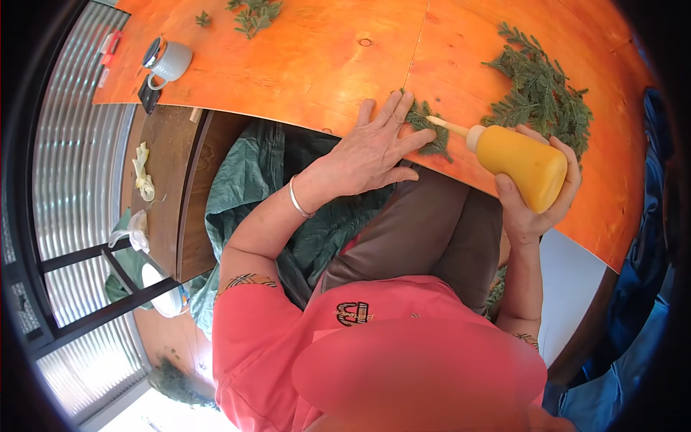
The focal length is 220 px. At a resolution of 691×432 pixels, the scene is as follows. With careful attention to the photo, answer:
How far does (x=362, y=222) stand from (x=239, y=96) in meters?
0.46

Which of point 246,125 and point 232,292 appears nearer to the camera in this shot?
point 232,292

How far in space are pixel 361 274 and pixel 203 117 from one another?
0.47 metres

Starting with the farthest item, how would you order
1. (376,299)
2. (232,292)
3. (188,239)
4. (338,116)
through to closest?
(188,239), (338,116), (376,299), (232,292)

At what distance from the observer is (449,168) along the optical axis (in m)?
0.28

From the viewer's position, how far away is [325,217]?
0.70m

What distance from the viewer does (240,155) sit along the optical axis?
0.46 m

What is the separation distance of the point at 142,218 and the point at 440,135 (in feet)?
2.38

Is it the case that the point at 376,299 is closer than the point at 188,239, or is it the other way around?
the point at 376,299

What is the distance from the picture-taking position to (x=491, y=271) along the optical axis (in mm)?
363

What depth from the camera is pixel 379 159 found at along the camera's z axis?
0.26 m

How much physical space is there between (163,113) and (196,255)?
402 mm

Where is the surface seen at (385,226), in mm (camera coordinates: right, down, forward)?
(77, 27, 391)

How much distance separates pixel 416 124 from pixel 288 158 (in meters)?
0.48

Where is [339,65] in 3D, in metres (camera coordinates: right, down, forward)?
(-0.004, -0.228, 0.295)

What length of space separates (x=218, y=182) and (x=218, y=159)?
6.2 centimetres

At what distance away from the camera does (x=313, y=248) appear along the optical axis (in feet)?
2.15

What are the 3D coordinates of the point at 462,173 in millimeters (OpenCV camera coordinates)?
(172, -54, 281)

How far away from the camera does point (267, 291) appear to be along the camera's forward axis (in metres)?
0.25

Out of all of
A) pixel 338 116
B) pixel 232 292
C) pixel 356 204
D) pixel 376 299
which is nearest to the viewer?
pixel 232 292

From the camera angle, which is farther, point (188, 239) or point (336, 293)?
point (188, 239)

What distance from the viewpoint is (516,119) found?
22.6 cm

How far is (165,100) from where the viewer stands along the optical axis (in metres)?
0.39
